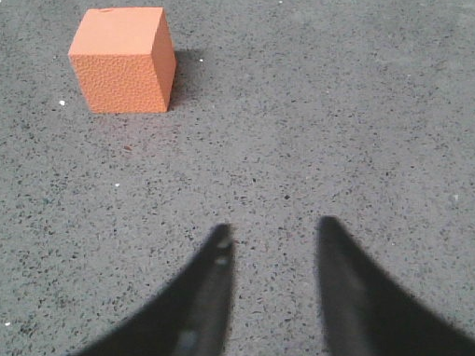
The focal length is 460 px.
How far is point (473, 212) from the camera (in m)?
0.303
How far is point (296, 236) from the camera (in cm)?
29.3
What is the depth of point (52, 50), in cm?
42.6
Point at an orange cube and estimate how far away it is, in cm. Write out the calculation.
Pixel: (121, 54)
Opposite edges: (122, 8), (122, 112)
Apparent span = 112 - 8 = 104 px
Real span ≈ 8.1 cm
Distance from the camera = focal length · real span / apparent span = 460 · 8.1 / 104 = 35.8 cm
